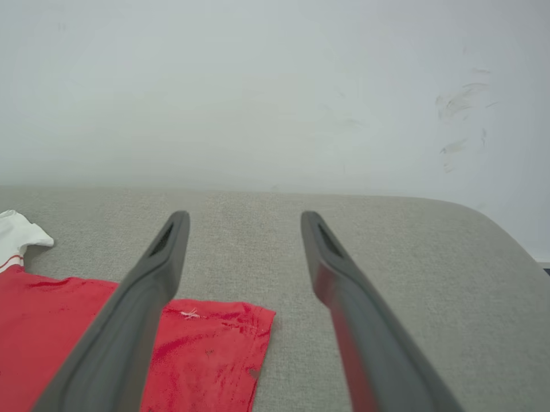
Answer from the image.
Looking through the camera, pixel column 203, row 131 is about 57.6 cm away.
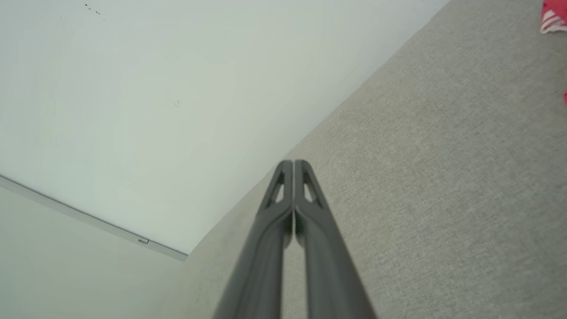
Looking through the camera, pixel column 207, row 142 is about 77.0 cm away.
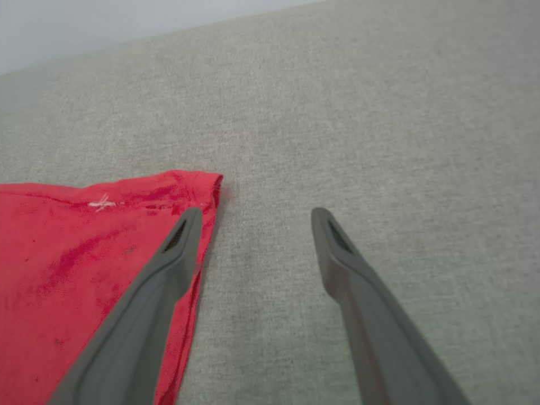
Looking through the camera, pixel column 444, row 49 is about 21.8 cm away.
